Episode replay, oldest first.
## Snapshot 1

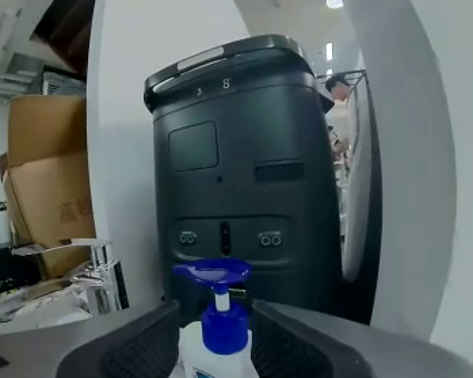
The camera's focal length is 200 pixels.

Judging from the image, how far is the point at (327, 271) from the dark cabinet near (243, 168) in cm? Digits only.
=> 34.0
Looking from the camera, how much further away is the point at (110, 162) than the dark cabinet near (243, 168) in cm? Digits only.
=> 13.5
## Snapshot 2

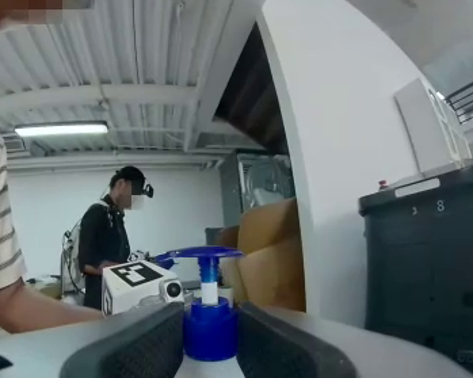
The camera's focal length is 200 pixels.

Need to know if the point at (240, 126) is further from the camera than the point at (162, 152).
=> no
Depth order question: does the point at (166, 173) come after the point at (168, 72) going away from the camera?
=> yes
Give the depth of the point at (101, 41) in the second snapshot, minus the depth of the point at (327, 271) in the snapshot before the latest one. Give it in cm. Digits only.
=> 81.6
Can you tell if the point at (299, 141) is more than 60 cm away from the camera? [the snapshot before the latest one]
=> no
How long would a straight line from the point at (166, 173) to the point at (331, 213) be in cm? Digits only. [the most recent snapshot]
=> 304.4
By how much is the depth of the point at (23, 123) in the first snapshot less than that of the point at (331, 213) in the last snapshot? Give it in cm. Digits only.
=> 39.9
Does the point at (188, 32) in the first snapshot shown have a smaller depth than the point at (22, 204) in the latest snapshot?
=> yes
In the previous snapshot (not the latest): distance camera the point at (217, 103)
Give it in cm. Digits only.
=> 51.1
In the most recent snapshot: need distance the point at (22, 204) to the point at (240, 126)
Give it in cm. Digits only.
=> 372.1
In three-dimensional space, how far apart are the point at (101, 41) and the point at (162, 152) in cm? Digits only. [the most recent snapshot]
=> 199.3
